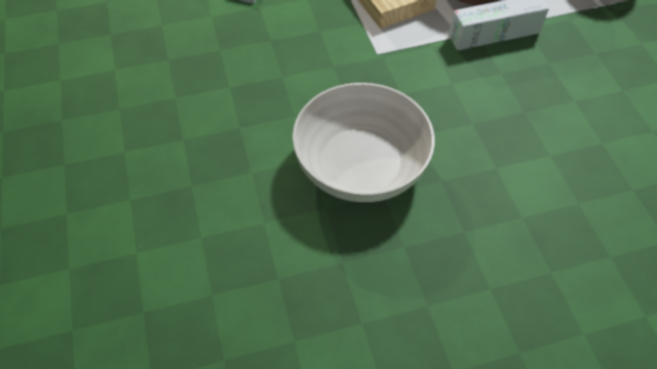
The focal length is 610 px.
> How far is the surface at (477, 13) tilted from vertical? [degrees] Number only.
90
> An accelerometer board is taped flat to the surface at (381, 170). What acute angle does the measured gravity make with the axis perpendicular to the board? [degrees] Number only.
0
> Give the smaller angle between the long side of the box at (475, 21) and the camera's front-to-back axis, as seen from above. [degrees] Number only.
73
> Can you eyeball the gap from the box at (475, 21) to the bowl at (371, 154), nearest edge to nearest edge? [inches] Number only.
4
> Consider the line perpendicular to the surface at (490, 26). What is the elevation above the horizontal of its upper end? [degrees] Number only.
1
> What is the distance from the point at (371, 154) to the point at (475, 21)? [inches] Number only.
6
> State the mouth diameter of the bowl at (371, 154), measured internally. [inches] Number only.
4
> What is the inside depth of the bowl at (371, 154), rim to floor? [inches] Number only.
1
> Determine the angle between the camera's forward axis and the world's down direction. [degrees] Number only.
34
